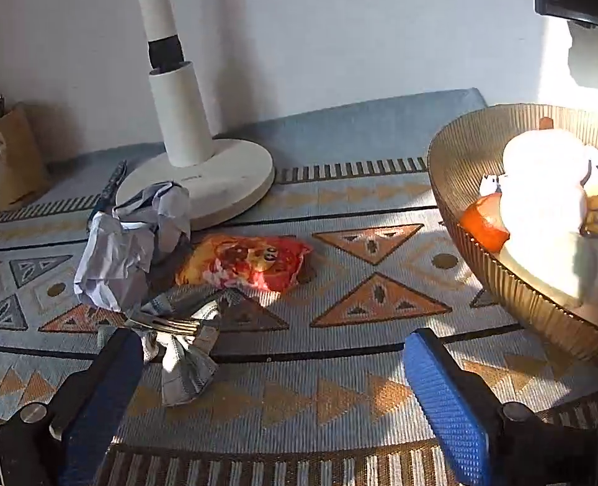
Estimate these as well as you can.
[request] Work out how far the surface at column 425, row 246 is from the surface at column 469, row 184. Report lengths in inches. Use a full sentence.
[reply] The vector from the surface at column 425, row 246 to the surface at column 469, row 184 has a length of 2.3 inches.
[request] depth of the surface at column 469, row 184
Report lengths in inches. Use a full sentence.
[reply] Looking through the camera, the surface at column 469, row 184 is about 10.4 inches away.
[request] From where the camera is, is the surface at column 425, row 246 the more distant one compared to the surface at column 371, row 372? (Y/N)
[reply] Y
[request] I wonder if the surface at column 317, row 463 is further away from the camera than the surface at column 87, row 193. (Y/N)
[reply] N
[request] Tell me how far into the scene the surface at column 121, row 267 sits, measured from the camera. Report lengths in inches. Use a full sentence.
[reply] The depth of the surface at column 121, row 267 is 8.7 inches.
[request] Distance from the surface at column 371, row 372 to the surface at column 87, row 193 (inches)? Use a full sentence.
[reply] The distance from the surface at column 87, row 193 to the surface at column 371, row 372 is 14.5 inches.
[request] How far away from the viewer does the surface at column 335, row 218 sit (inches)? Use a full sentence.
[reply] The image puts the surface at column 335, row 218 at a depth of 12.0 inches.
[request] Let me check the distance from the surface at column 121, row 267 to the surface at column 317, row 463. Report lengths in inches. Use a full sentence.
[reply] Taking depth into account, the surface at column 121, row 267 and the surface at column 317, row 463 are 6.4 inches apart.
